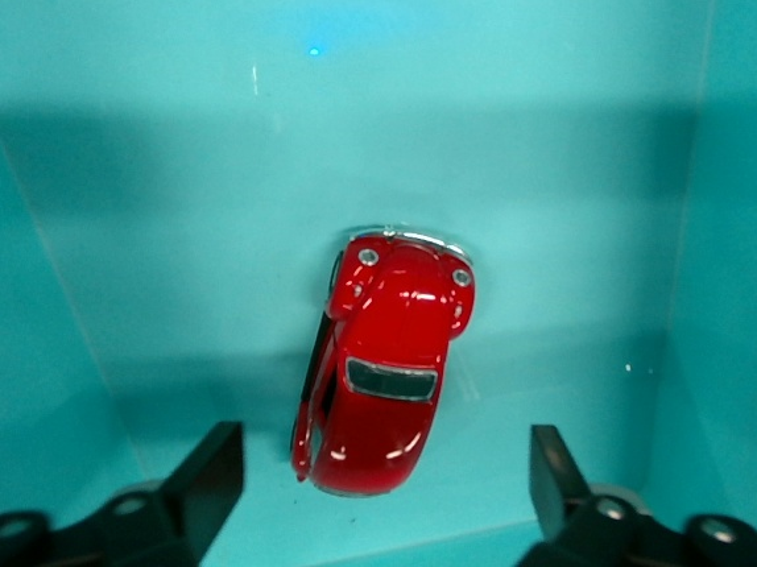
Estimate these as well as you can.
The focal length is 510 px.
From where this photo was taken, how far away is the glossy red toy? -> 0.160 m
Give me the longest visible dimension of the glossy red toy. -> 0.092 m
